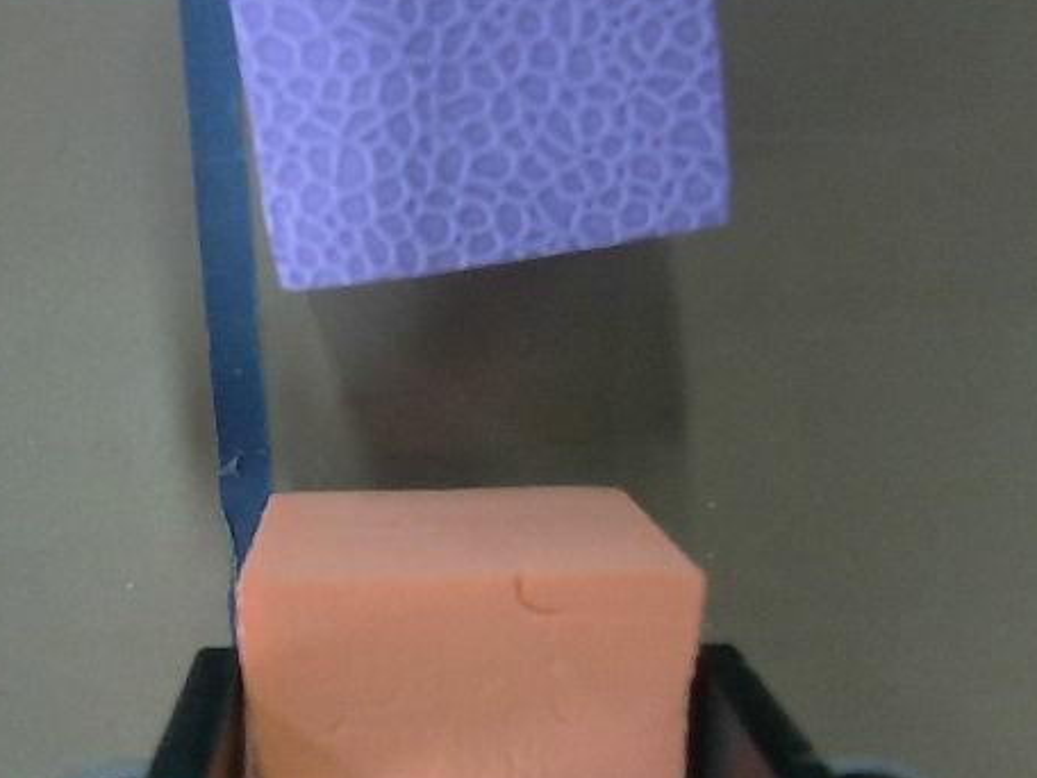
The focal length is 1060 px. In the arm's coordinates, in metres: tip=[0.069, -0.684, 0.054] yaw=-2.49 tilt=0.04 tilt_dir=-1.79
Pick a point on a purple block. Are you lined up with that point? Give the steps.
Purple block: pixel (480, 76)
Going straight down, the gripper lands at: (468, 696)
Offset right in the picture ≈ 0.000 m
Offset up in the picture ≈ 0.086 m
Picture right, in the arm's axes = (cos(yaw), sin(yaw)) = (cos(-2.49), sin(-2.49)) = (-0.795, -0.606)
Picture up, in the arm's axes = (-sin(yaw), cos(yaw)) = (0.606, -0.795)
Move = offset right × picture right + offset up × picture up = 0.000 × (-0.795, -0.606) + 0.086 × (0.606, -0.795) = (0.052, -0.068) m
Goal = tip + move = (0.069, -0.684) + (0.052, -0.068) = (0.121, -0.752) m
Distance to move = √(0.052² + (-0.068)²) = 0.086 m
Lined up (within 0.02 m)? 0.086 ≥ 0.02, so no
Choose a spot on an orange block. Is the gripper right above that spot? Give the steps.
Orange block: pixel (471, 658)
Going straight down, the gripper lands at: (468, 696)
Offset right in the picture ≈ -0.001 m
Offset up in the picture ≈ 0.013 m
Picture right, in the arm's axes = (cos(yaw), sin(yaw)) = (cos(-2.49), sin(-2.49)) = (-0.795, -0.606)
Picture up, in the arm's axes = (-sin(yaw), cos(yaw)) = (0.606, -0.795)
Move = offset right × picture right + offset up × picture up = -0.001 × (-0.795, -0.606) + 0.013 × (0.606, -0.795) = (0.009, -0.010) m
Goal = tip + move = (0.069, -0.684) + (0.009, -0.010) = (0.078, -0.694) m
Distance to move = √(0.009² + (-0.010)²) = 0.013 m
Lined up (within 0.02 m)? 0.013 < 0.02, so yes
